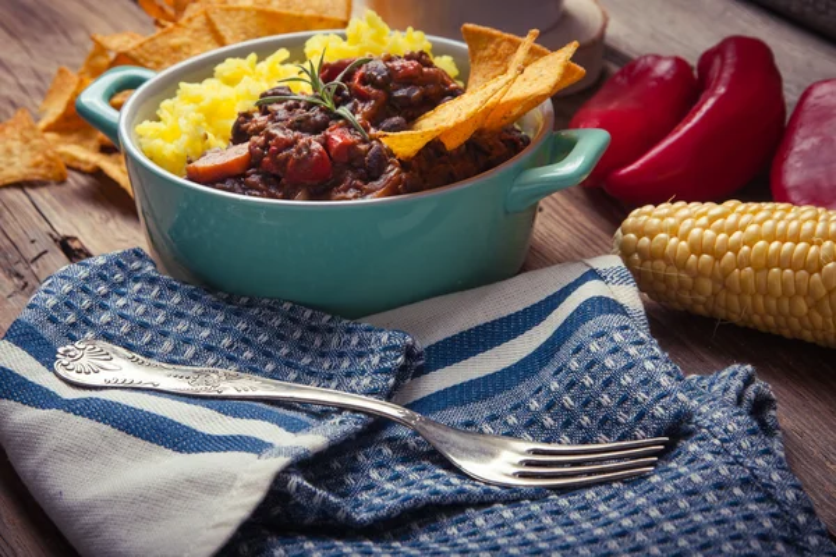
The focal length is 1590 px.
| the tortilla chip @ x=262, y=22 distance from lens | 0.73 m |
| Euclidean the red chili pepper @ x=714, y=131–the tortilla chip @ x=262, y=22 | 0.21 m |
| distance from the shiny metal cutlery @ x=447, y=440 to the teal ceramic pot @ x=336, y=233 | 0.09 m |
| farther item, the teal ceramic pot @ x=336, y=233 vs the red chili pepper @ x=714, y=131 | the red chili pepper |
